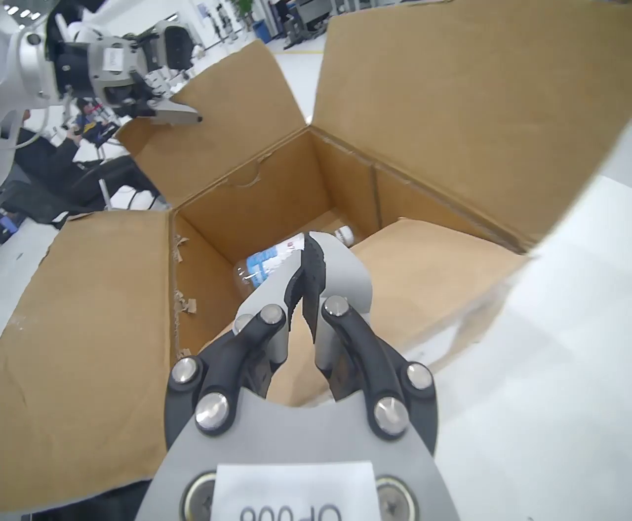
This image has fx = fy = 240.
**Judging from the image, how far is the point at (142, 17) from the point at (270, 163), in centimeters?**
723.6 centimeters

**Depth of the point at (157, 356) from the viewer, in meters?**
0.172 meters

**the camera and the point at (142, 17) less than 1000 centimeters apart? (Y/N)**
Y

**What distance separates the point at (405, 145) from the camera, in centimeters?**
18.9 centimeters

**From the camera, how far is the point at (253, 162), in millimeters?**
333 millimeters

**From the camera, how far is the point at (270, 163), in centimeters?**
34.2 centimeters

